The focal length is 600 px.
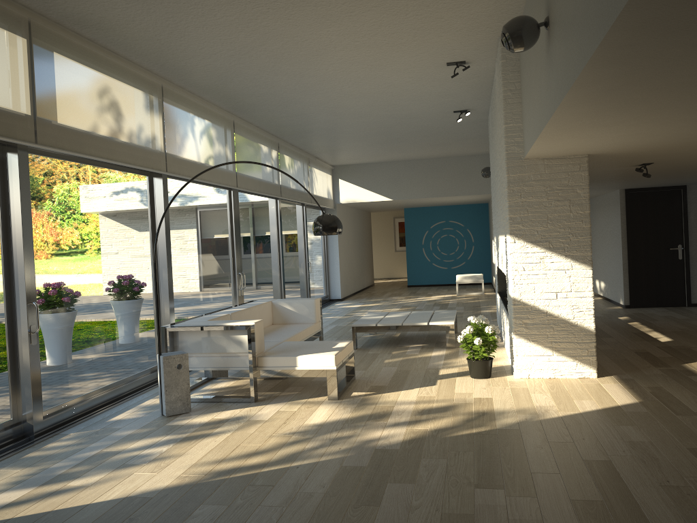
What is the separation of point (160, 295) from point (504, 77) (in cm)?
391

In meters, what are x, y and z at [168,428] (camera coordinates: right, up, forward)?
(-1.31, -1.27, 4.41)

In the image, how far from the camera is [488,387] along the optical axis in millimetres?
5122

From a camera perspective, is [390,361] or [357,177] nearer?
[390,361]

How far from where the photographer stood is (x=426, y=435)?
395 centimetres

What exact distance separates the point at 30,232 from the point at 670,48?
4.13m

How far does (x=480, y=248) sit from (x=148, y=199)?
11.7m

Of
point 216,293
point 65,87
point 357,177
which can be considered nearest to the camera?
point 65,87

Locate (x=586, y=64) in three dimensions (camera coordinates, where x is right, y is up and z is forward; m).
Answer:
(0.96, 0.76, 2.44)

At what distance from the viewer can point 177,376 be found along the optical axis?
15.6 ft

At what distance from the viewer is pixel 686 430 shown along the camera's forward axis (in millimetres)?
3808

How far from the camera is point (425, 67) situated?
6191mm

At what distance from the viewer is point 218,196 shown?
754 cm

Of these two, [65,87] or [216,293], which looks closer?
[65,87]

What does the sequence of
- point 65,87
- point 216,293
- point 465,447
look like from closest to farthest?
point 465,447, point 65,87, point 216,293

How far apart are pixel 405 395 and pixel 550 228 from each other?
1.94m

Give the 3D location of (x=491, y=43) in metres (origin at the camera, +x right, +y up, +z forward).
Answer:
(1.32, 1.93, 5.56)

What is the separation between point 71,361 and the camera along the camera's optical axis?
189 inches

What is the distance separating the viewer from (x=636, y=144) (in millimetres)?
4803

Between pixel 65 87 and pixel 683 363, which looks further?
pixel 683 363

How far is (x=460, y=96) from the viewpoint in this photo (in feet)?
24.7

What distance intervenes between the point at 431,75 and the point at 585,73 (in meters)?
4.10

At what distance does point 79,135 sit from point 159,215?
1460 millimetres
